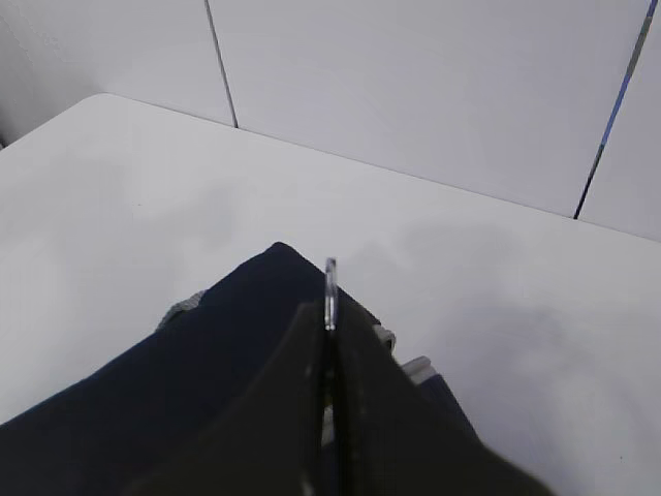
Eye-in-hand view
### i need the depth for the pale panelled wall located at (414, 84)
Answer in cm. Round it. Answer in JSON.
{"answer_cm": 48}

### How much distance separates the camera from the surface at (281, 94) (cm)? Round it. Answer in JSON.
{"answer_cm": 58}

### What is the distance between the camera and the surface at (171, 246) (cm)? Round it. Answer in JSON.
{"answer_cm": 51}

### How far apart, point to point, are the surface at (76, 174) and the pale panelled wall located at (414, 84) (cm)? Round it. Answer in JSON.
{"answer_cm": 42}

### Estimate the camera's range to the surface at (56, 379). Answer in cm. Round it. Answer in JSON.
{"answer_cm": 40}

